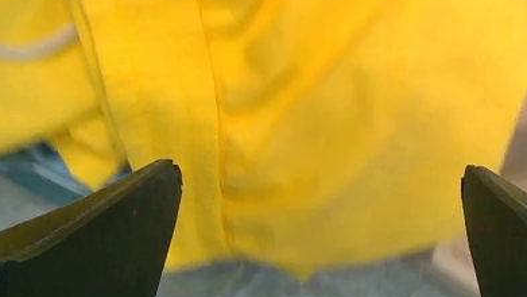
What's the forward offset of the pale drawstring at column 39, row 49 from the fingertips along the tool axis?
Around 0.090 m to go.
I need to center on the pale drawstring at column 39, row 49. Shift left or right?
From what I can see, left.
